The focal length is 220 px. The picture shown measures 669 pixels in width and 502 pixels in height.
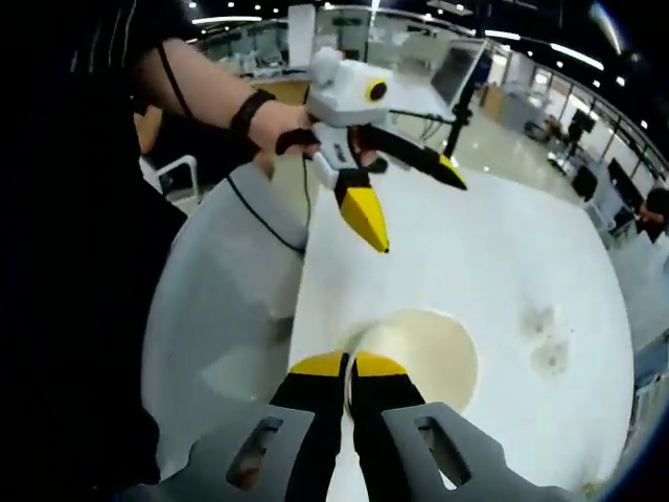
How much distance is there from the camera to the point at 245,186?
0.880 ft

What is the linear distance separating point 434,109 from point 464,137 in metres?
3.027

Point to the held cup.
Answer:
[423, 356]

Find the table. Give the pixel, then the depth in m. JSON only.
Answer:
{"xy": [502, 251], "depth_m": 0.397}

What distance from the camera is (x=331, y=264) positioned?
0.363 m

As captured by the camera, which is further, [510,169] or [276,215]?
[510,169]

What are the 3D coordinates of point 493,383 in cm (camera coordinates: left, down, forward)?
(-23.6, 20.5, 24.9)

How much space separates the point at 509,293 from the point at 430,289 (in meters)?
0.181

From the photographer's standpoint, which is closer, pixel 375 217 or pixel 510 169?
pixel 375 217

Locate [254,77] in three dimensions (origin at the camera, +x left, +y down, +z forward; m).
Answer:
(0.752, -1.454, 1.281)

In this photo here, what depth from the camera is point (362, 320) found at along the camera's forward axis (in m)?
0.312

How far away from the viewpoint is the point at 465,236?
41.3cm

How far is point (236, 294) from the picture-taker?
9.86 inches

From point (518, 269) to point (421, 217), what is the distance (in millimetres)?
252

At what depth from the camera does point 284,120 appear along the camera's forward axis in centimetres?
20.0

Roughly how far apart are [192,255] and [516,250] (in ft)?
1.956

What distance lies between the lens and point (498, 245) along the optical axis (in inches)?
16.00

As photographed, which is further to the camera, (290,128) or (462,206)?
(462,206)

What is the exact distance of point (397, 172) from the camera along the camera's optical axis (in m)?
0.523
